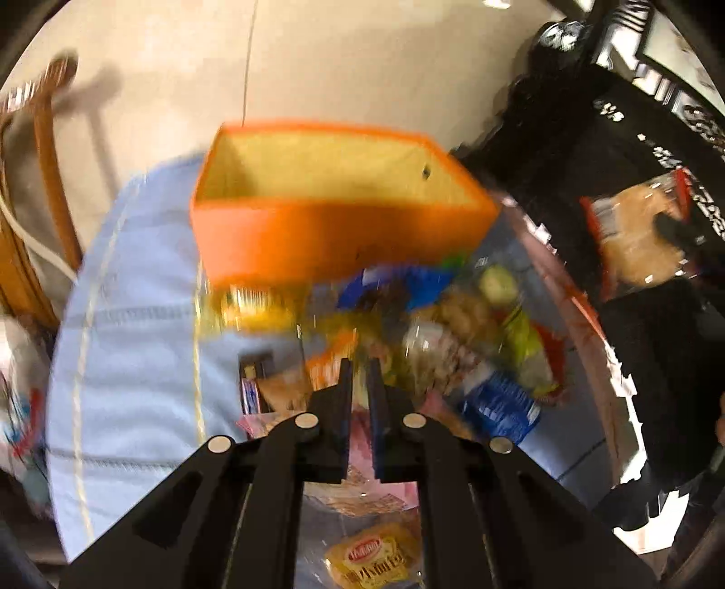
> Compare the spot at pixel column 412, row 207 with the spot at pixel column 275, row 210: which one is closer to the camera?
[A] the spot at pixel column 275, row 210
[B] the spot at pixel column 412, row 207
A
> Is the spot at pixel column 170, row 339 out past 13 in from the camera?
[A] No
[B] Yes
A
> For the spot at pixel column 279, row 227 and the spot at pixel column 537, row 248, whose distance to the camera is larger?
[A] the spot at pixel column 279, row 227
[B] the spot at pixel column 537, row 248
B
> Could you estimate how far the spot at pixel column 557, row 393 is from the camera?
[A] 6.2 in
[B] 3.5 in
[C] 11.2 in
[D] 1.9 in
C
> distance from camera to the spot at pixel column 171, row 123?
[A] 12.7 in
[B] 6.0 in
A
